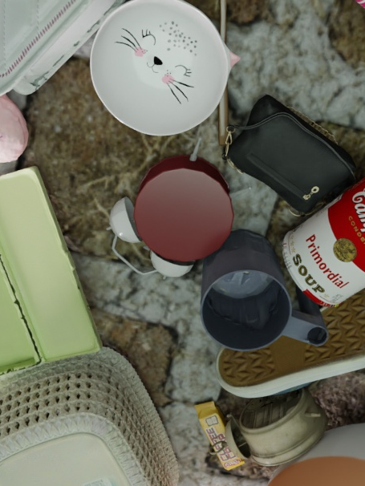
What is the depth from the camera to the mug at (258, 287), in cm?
71.4
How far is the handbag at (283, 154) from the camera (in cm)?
68.3
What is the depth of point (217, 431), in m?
0.830
